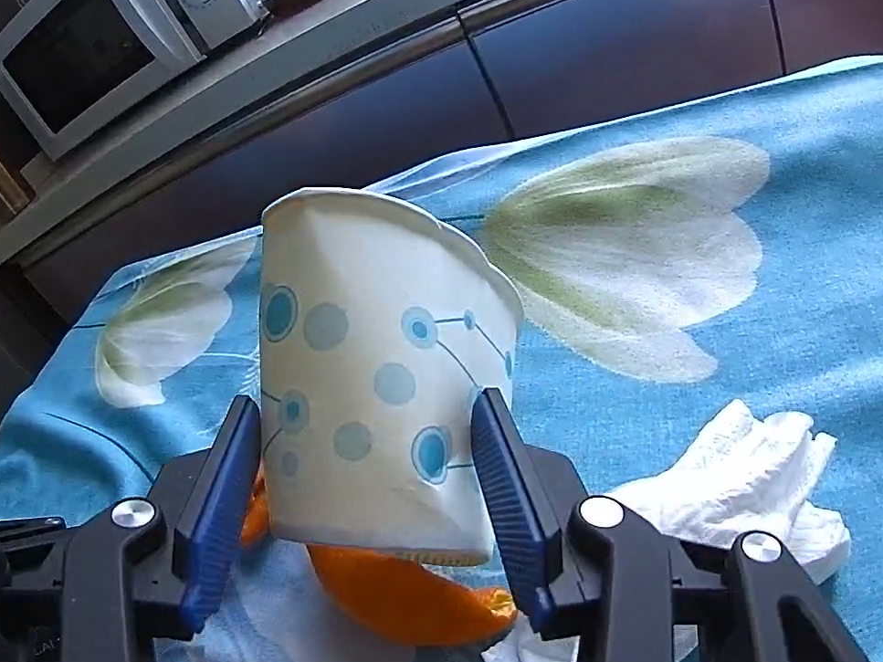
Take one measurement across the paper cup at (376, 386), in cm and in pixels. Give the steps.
Physical span ~ 7.4 cm
Opposite edges: (356, 546), (400, 201)
Apparent span = sqrt((400 - 356)**2 + (546 - 201)**2) = 348 px
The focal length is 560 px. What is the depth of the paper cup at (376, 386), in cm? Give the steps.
Depth = focal length * physical span / apparent span = 560 * 7.4 / 348 = 11.9 cm
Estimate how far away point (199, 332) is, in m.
0.34
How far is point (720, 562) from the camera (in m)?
0.06
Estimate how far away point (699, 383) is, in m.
0.15
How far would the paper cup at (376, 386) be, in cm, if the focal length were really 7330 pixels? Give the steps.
Depth = focal length * physical span / apparent span = 7330 * 7.4 / 348 = 155.9 cm
